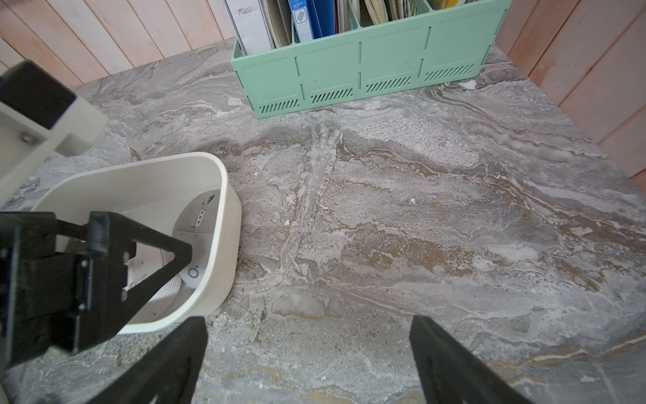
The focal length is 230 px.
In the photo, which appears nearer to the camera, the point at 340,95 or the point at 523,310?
the point at 523,310

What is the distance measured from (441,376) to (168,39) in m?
0.659

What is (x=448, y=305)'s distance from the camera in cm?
20.1

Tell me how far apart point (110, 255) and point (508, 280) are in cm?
30.7

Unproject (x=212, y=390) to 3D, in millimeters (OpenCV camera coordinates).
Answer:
(-88, 161, 204)

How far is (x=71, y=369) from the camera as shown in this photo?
235 mm

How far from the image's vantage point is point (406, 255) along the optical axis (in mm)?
227

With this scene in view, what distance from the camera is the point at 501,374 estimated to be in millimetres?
175

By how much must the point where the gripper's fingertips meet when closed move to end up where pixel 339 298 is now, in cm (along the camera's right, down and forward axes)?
(2.9, 4.0, 12.5)

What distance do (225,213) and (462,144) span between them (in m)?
0.283

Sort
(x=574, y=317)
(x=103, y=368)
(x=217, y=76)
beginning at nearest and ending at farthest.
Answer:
(x=574, y=317)
(x=103, y=368)
(x=217, y=76)

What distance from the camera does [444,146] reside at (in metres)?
0.277

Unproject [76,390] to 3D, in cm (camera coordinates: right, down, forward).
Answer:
(-23.2, 17.9, 22.5)

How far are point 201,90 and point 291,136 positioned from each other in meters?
0.233

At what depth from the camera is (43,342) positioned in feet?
0.389

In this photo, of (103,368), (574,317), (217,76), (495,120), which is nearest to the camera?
(574,317)

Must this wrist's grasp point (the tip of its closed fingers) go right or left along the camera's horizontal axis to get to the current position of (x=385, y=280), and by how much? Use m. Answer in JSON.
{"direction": "right", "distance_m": 0.073}

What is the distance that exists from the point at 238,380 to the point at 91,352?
0.561 feet

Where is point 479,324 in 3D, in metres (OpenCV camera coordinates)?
(0.144, 0.099, 0.191)

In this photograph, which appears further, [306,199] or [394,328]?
[306,199]

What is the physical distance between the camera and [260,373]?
0.203m

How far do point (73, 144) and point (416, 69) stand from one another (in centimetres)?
36.3

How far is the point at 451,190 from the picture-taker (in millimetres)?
250

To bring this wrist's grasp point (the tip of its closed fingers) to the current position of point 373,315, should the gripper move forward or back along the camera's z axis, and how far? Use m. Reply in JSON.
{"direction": "forward", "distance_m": 0.113}

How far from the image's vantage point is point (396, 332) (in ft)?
0.653

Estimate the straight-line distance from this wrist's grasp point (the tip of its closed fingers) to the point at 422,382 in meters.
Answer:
0.046

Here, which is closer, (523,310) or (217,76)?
(523,310)
